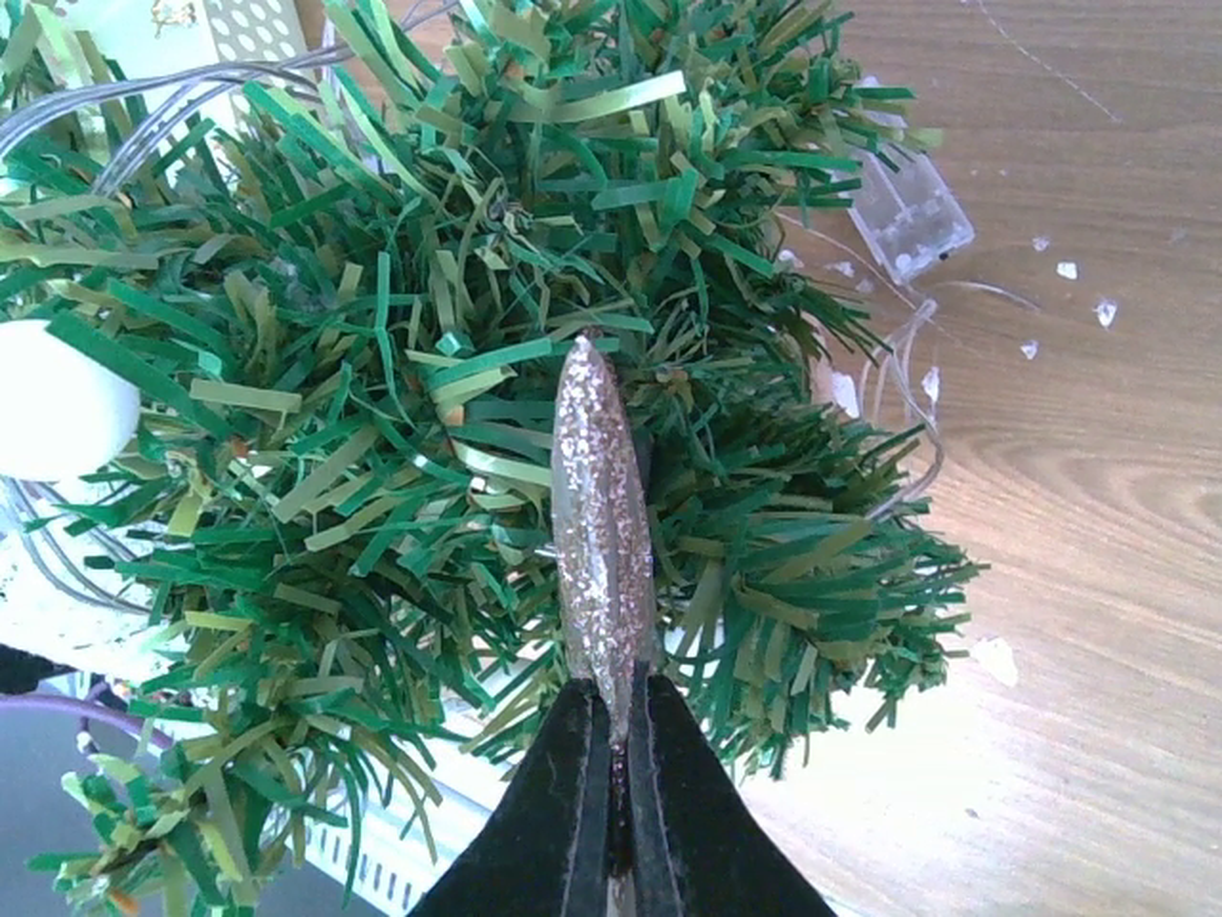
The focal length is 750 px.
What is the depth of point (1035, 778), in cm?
28.1
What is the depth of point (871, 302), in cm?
30.5
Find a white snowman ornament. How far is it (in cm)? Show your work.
Pixel: (69, 415)
Endpoints: (69, 346), (69, 476)
Apparent size = 476 - 346 = 130 px
Actual size ≈ 1.3 cm
Depth = focal length * actual size / apparent size = 750 * 1.3 / 130 = 7.5 cm
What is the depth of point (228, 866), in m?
0.069
